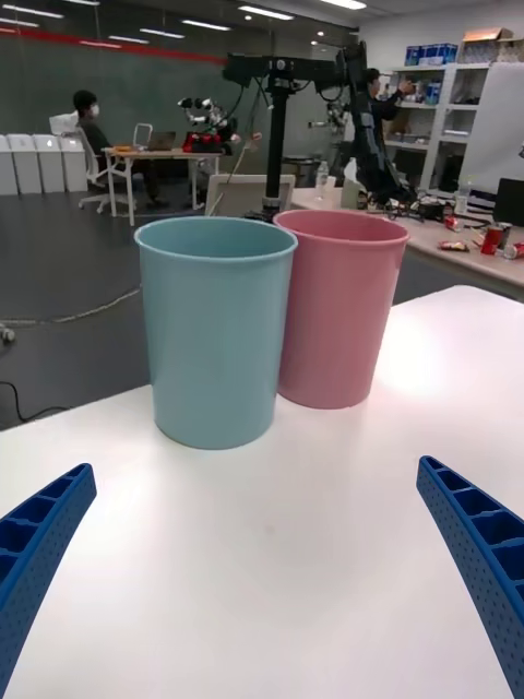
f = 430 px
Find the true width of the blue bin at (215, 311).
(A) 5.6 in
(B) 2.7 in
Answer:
A
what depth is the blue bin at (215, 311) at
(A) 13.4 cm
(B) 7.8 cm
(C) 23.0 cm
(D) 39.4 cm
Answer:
D
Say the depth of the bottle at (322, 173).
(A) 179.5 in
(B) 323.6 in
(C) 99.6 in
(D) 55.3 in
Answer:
C
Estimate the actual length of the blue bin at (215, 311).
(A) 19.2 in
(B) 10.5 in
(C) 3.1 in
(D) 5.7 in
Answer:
B
